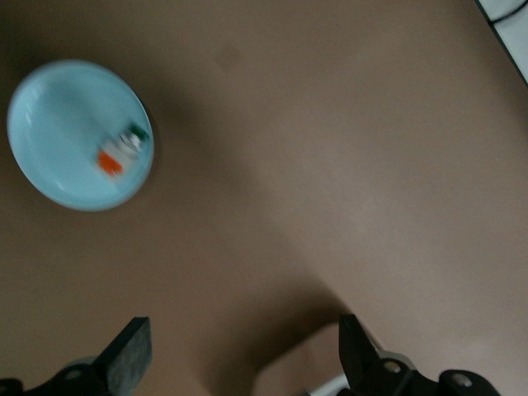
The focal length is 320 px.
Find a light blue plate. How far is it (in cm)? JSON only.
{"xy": [72, 105], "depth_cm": 41.2}
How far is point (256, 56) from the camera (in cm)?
40.4
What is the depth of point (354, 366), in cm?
12.3
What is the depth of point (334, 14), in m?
0.394
